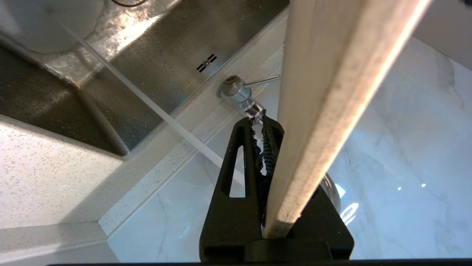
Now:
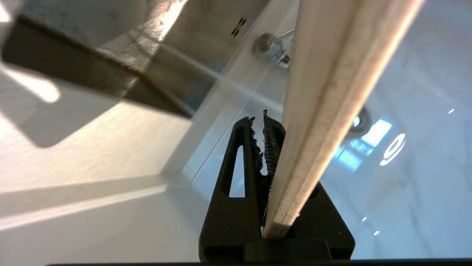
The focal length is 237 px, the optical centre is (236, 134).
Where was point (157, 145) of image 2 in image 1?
[60, 186]
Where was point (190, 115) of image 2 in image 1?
[124, 152]
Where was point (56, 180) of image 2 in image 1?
out of view
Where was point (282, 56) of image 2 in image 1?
[249, 106]
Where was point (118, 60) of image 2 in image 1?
[47, 66]
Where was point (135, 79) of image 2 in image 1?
[66, 93]
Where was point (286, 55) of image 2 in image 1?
[253, 105]
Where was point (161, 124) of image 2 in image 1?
[71, 159]
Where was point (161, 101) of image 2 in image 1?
[87, 128]
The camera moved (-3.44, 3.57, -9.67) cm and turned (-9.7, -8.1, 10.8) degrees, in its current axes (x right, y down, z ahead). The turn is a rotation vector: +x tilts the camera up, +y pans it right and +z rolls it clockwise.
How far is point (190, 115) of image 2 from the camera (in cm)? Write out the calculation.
Match in image 1: (124, 152)
Lens distortion: small
Without the rotation = (124, 152) rotated by (9.7, 8.1, -10.8) degrees = (164, 129)
Disparity in x = 164 - 190 = -26 px
Pixels from centre = 164 - 236 = -72 px
Depth = (focal length * move right - pixels from centre * move ahead) / disparity = (237 * (-3.44) - (-72) * (-9.67)) / (-26) = (-815.28 - 696.24) / (-26) = -1511.52 / (-26) = 58.1 cm
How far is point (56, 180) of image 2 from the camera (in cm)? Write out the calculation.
Match in image 1: out of view, so can't triangulate
Depth by eye ~ 34.4 cm
